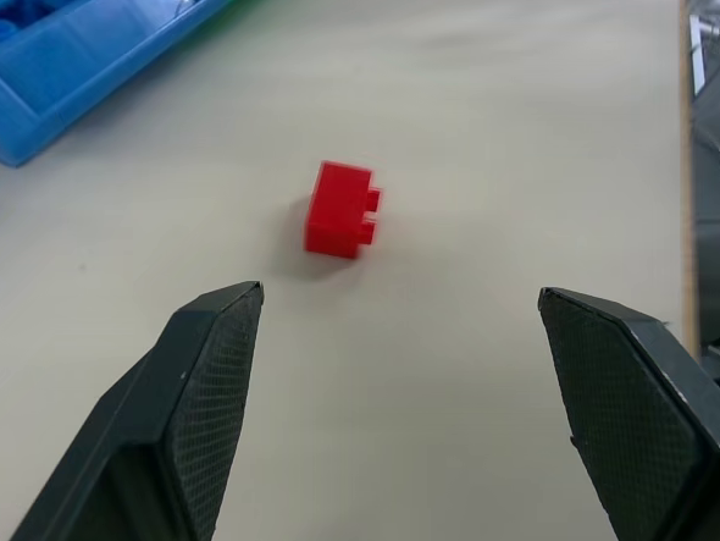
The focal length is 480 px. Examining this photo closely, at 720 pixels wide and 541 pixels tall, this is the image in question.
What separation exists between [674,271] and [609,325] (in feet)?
0.409

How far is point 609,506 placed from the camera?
0.073 metres

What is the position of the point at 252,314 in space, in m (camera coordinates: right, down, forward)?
(-0.022, 0.009, 0.096)

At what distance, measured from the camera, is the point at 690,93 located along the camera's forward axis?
25.0 centimetres

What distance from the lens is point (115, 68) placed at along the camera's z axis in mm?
183

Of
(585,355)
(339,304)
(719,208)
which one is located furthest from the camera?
(719,208)

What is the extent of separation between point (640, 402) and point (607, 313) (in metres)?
0.016

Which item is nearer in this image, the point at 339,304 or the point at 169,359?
the point at 169,359

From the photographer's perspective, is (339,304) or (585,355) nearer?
(585,355)

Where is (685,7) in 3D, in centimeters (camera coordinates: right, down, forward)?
(21.4, -17.4, 31.0)

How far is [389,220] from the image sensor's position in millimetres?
181

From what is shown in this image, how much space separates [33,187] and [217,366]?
0.159 m

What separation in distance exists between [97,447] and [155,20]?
0.192 metres

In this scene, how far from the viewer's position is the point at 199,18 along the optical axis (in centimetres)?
21.0

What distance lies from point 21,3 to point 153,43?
0.081 metres

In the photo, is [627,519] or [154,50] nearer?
[627,519]

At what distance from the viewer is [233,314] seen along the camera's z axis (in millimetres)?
83

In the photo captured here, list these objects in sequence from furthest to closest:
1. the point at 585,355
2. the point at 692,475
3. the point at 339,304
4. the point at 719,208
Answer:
1. the point at 719,208
2. the point at 339,304
3. the point at 585,355
4. the point at 692,475

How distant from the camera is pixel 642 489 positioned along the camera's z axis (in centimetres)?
6.6

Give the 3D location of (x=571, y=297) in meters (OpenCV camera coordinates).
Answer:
(0.040, 0.005, 0.089)

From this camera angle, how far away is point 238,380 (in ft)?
0.277

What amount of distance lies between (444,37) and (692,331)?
0.195 metres

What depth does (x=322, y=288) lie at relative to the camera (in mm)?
162
